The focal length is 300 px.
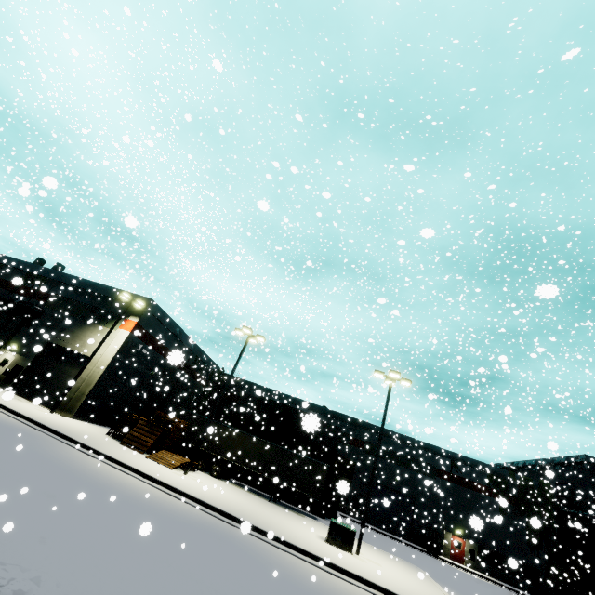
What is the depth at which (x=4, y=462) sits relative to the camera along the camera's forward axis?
9328 millimetres

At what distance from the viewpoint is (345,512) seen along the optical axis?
117 feet

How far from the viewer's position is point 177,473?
57.7 ft

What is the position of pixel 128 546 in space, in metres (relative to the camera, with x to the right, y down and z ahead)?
(-4.11, 6.06, 7.25)

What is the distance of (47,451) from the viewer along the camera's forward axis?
41.0 ft

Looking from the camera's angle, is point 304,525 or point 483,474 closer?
point 304,525

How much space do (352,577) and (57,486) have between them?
11210 mm

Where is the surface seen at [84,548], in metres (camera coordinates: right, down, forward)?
(-4.56, 5.38, 6.36)

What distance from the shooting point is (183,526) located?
33.3 ft

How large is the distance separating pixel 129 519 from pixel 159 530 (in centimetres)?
94

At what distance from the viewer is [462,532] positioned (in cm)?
3381

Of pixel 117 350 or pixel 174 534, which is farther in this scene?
pixel 117 350

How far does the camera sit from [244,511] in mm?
14758

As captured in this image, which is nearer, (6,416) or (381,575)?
(381,575)

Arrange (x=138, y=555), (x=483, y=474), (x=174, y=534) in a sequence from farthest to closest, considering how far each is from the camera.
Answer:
(x=483, y=474), (x=174, y=534), (x=138, y=555)

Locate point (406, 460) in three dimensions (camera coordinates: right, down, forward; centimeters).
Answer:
(1396, 2086, 3803)

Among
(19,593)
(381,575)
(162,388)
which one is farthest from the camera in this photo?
(162,388)

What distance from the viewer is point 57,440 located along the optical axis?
15.1 m

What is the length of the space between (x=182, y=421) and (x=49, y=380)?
1261cm

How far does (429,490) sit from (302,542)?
3024 cm

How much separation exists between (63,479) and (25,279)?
2962 cm

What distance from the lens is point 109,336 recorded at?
26.0 meters

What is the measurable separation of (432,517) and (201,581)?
1503 inches
